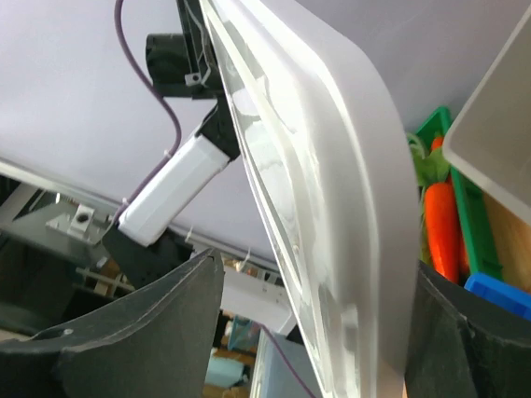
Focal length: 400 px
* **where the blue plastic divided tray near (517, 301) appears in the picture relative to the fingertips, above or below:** below
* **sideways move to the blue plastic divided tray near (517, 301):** right: 198 mm
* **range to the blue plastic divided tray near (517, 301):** 362 mm
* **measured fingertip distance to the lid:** 76 mm
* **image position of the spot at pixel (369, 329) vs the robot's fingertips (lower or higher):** lower
